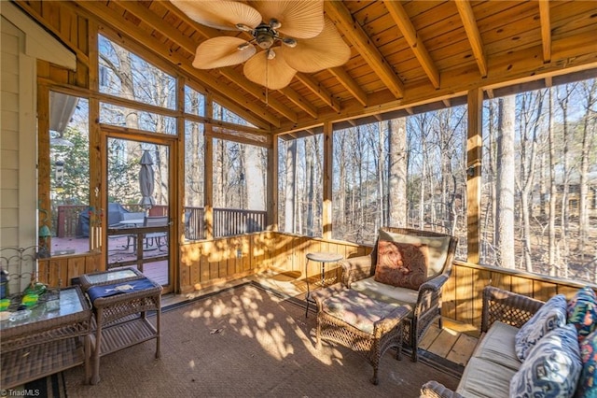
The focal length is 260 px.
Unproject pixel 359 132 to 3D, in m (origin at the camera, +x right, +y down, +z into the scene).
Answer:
(1.36, -1.49, 5.84)

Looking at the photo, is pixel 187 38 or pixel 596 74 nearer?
pixel 596 74

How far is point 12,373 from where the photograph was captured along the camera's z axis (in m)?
1.81

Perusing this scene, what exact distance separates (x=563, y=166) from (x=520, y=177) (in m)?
0.50

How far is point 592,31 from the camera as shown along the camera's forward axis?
2268 mm

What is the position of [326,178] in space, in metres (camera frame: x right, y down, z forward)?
(0.47, -0.33, 4.30)

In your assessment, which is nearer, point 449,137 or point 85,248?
point 85,248

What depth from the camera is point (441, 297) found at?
9.89 ft

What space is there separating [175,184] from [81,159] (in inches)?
43.7

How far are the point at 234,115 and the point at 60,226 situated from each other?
287 cm

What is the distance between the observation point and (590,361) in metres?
1.05

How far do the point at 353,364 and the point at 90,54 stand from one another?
444 centimetres

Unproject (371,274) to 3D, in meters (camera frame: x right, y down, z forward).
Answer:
(0.90, 0.92, 3.22)

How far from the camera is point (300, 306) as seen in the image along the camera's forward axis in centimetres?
347

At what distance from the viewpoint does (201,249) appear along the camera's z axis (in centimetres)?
412

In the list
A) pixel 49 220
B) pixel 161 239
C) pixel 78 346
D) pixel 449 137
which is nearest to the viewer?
pixel 78 346

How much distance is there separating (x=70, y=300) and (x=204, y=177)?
2328mm

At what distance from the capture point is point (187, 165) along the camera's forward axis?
396cm

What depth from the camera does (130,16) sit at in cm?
310

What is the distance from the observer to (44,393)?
6.35 feet

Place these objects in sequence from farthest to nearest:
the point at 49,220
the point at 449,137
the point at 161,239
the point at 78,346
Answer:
the point at 449,137
the point at 161,239
the point at 49,220
the point at 78,346

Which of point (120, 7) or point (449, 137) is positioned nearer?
point (120, 7)

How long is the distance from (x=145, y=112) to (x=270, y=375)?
354 centimetres
